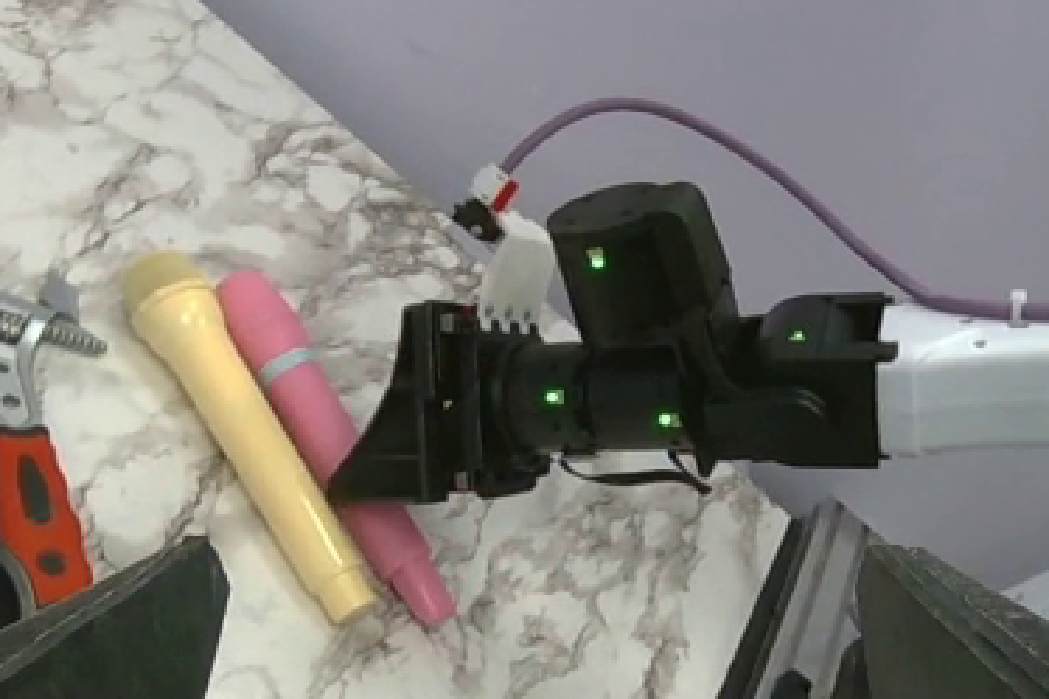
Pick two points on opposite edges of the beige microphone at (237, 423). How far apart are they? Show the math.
Physical size ≈ 22.8 cm
Endpoints: (146, 259), (345, 618)
Size in the image = sqrt((345 - 146)^2 + (618 - 259)^2) = 410 px
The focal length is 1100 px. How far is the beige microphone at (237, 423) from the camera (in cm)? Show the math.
Distance from the camera = focal length * physical size / size in the image = 1100 * 22.8 / 410 = 61.2 cm
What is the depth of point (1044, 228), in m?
0.75
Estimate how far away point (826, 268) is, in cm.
82.2
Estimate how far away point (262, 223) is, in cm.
74.2
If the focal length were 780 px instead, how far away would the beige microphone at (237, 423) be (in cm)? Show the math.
Distance from the camera = focal length * physical size / size in the image = 780 * 22.8 / 410 = 43.4 cm
